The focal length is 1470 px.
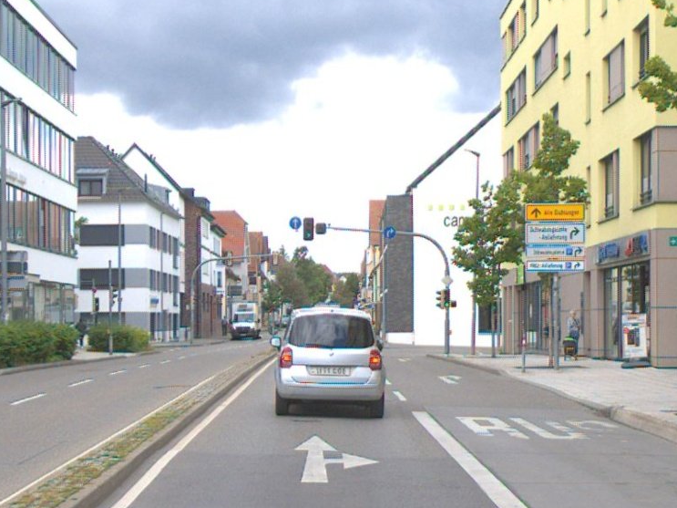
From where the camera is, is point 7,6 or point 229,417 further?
point 7,6

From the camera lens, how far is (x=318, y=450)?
54.1ft

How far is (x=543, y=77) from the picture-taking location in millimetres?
60358

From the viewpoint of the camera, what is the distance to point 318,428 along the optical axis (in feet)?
64.8

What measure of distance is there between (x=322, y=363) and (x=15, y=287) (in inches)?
1088

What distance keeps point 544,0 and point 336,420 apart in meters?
41.4

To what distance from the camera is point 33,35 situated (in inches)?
2738

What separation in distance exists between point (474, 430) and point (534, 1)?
150ft

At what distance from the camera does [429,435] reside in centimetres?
1880

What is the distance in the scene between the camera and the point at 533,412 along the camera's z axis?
23849 mm

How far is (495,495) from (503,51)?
2479 inches

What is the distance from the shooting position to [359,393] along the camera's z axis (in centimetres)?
2123

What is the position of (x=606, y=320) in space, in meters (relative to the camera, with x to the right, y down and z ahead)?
(8.62, 2.03, 47.15)

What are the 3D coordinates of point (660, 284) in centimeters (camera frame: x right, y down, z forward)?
(848, 75, 3862)

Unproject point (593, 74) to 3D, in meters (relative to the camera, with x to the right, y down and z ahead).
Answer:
(8.34, -5.58, 48.17)

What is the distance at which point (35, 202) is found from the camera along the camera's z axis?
227ft

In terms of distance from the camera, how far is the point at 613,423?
851 inches

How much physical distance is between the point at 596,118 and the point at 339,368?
28.7 meters

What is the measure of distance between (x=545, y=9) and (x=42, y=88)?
24813 mm
